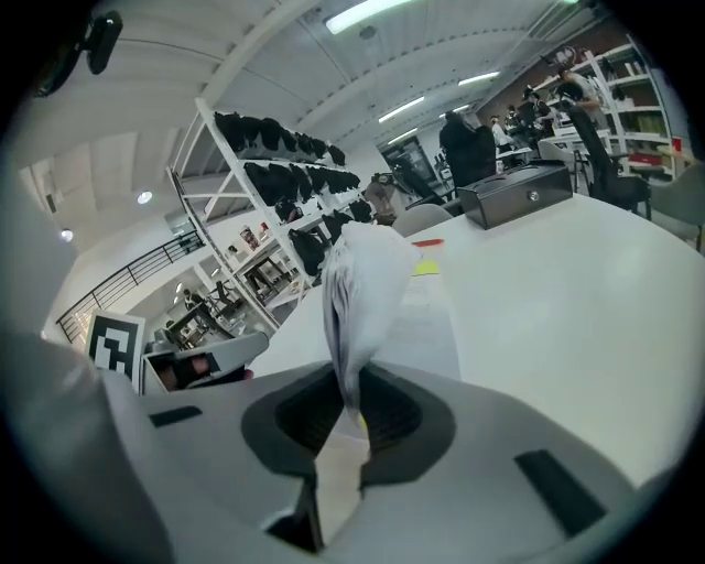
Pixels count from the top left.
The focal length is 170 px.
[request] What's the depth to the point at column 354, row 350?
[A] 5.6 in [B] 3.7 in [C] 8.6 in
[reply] [B]
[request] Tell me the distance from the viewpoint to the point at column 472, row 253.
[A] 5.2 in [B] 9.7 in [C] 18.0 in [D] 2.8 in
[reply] [B]
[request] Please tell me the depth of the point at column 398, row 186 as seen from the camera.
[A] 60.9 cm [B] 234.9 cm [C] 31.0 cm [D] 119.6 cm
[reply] [B]
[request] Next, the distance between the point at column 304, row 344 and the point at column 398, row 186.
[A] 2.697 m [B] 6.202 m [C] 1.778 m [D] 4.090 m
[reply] [A]
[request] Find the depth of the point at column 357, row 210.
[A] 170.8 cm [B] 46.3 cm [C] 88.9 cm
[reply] [A]
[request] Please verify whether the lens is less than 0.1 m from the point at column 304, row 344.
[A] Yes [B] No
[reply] [B]
